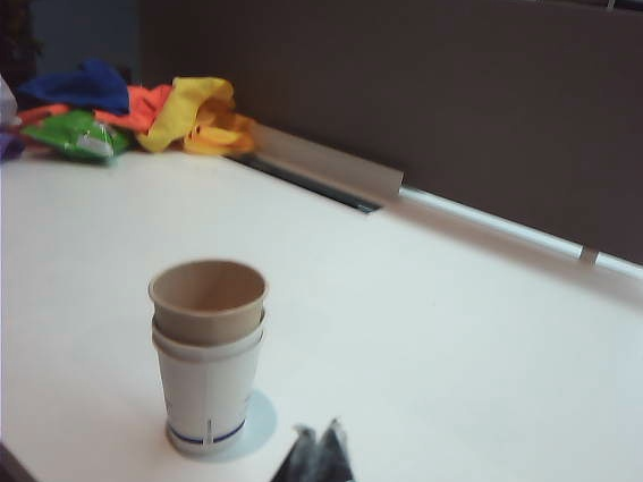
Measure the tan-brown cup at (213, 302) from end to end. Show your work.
True size: about 6.5 cm
Edges: (153, 302), (262, 302)
Apparent size = 262 - 153 = 109 px
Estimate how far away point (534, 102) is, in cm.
76.1
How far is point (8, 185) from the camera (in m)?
0.74
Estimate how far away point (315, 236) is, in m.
0.73
